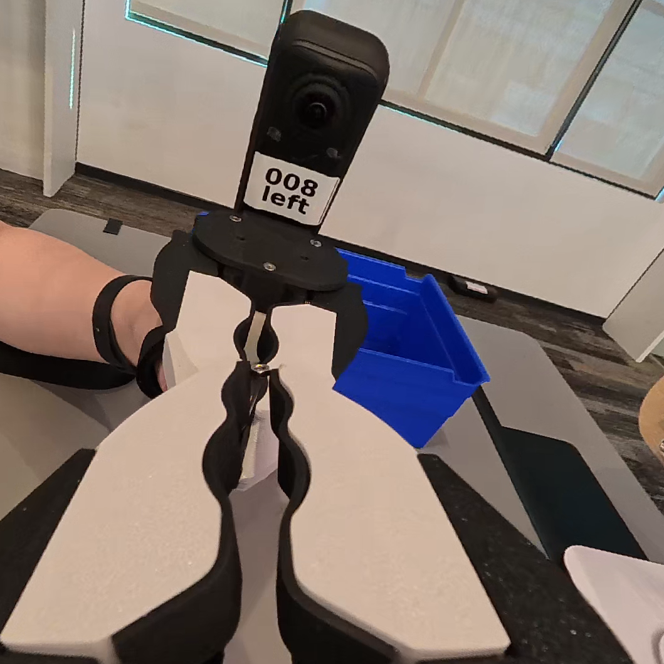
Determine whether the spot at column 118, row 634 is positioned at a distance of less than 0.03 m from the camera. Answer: No.
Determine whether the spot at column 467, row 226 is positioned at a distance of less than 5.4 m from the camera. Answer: Yes.
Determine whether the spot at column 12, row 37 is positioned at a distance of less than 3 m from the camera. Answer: Yes.
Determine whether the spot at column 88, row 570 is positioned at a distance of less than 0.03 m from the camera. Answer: No.
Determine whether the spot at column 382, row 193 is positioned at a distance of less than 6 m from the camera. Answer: Yes.
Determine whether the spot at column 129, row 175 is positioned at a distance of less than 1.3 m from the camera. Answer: No.
